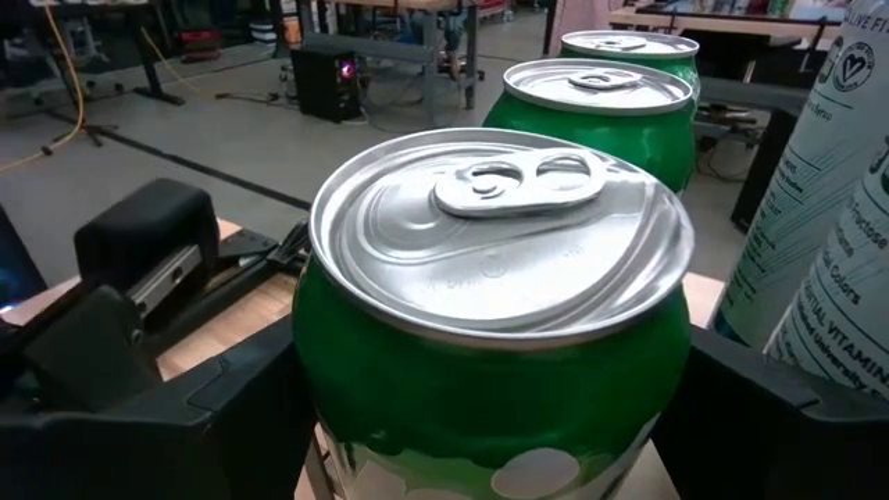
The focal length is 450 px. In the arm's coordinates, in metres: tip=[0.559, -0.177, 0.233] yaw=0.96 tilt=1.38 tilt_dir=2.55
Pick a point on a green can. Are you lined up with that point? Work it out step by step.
Green can: at (659, 50)
Where the gripper would land if lowered straight down: (485, 322)
Offset right in the picture ≈ 0.073 m
Offset up in the picture ≈ 0.100 m
Picture right, in the arm's axes = (cos(yaw), sin(yaw)) = (cos(0.96), sin(0.96)) = (0.574, 0.819)
Picture up, in the arm's axes = (-sin(yaw), cos(yaw)) = (-0.819, 0.574)
Move = offset right · picture right + offset up · picture up = 0.073 · (0.574, 0.819) + 0.100 · (-0.819, 0.574) = (-0.040, 0.117) m
Goal = tip + move = (0.559, -0.177) + (-0.040, 0.117) = (0.519, -0.060) m
Distance to move = √((-0.040)² + 0.117²) = 0.124 m
Lined up (within 0.02 m)? 0.124 ≥ 0.02, so no
